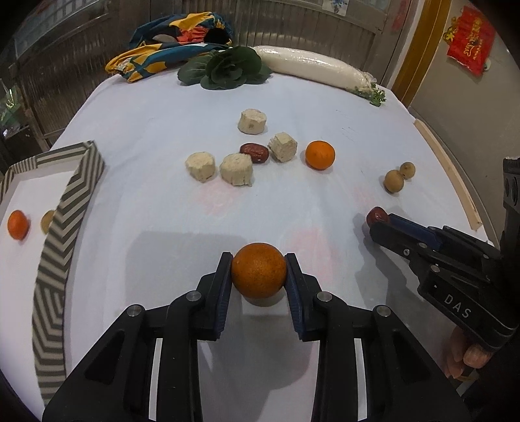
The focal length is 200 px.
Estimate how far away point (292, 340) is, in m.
0.114
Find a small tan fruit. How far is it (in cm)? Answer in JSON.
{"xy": [394, 182], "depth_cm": 19.0}
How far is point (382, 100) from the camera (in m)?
0.374
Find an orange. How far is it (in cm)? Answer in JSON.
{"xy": [259, 268], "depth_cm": 9.8}
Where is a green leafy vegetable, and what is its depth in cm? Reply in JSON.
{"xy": [231, 68], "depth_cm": 29.6}
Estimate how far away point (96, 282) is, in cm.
11.2
